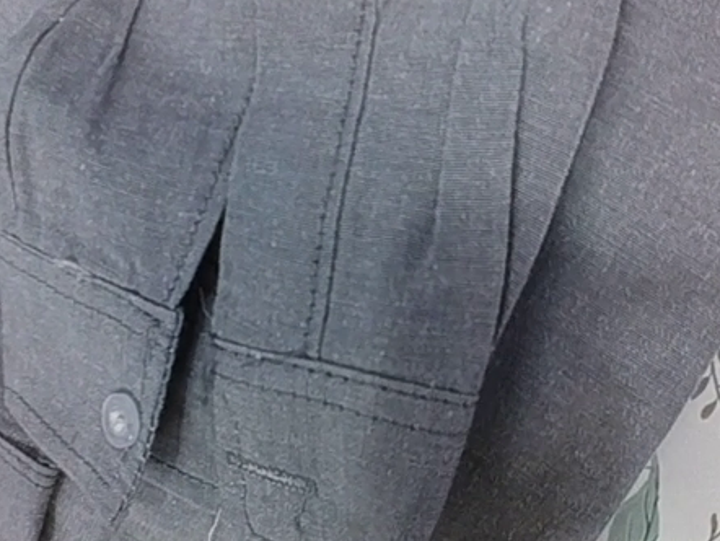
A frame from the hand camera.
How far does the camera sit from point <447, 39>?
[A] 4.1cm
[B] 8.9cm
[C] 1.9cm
B

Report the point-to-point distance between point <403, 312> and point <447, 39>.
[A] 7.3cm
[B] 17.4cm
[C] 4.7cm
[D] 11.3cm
C

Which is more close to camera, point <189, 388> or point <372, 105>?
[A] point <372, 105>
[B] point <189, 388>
A

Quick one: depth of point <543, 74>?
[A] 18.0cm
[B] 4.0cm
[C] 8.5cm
C

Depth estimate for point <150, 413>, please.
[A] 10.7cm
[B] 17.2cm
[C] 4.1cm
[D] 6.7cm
A

